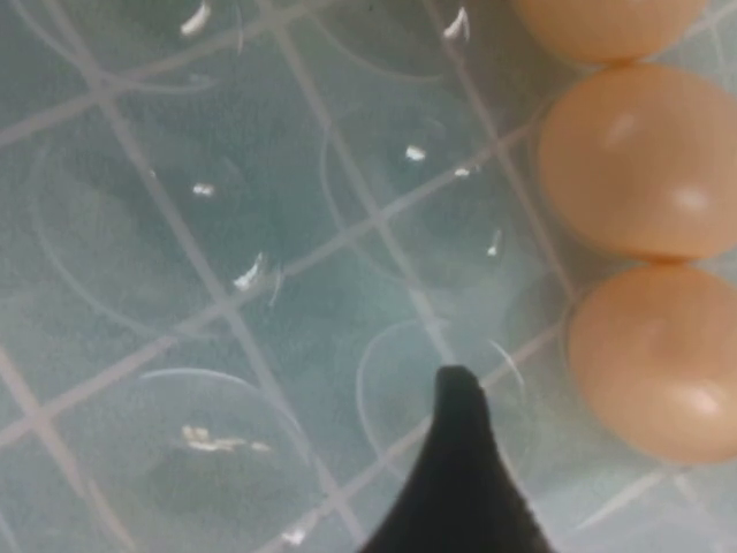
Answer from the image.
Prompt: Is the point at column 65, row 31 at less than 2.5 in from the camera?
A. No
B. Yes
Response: A

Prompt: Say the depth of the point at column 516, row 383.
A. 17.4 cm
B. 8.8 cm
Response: A

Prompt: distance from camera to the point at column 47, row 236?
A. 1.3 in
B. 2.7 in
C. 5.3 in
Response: C

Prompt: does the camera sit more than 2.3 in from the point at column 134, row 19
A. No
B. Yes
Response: B

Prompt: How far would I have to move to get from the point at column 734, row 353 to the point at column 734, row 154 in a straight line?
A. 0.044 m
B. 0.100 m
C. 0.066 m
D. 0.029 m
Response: A

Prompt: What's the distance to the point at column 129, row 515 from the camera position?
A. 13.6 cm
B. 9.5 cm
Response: A

